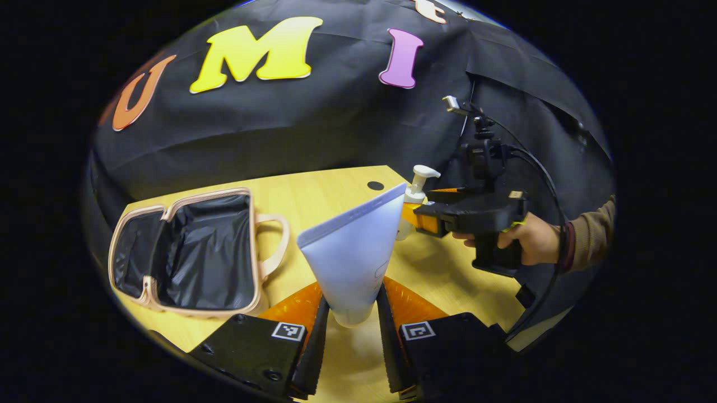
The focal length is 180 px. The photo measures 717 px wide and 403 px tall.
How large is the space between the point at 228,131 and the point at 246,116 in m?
0.066

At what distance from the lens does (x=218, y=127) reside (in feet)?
1.016

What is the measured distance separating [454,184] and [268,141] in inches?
29.48

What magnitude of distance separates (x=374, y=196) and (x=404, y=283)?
0.293m

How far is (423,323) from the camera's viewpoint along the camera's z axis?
6.2 cm

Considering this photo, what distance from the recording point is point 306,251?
61 millimetres

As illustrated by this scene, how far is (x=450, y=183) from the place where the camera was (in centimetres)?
73.0

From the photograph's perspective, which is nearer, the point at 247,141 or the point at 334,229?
the point at 334,229

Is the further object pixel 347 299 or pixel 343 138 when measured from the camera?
pixel 343 138

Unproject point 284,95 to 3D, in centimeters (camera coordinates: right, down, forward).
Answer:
(-19.0, -31.5, 34.8)

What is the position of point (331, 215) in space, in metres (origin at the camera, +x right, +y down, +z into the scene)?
(-0.063, 0.031, 0.415)

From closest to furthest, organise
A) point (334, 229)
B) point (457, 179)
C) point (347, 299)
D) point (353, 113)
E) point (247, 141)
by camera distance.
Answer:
point (334, 229), point (347, 299), point (247, 141), point (353, 113), point (457, 179)

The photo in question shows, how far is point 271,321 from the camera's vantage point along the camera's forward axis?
61 mm

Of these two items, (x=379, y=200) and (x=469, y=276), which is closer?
(x=379, y=200)

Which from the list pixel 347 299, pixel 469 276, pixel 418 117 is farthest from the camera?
pixel 418 117

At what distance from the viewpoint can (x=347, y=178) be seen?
56.6cm

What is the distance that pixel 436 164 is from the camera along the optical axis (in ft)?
2.455

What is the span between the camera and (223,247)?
0.259 m

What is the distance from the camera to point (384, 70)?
1.299 feet

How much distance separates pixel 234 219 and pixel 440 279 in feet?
1.499

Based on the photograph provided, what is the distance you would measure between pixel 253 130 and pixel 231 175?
0.542 feet

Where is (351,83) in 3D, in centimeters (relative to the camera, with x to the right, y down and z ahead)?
(-1.9, -39.1, 39.9)

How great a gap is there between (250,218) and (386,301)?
26.7cm
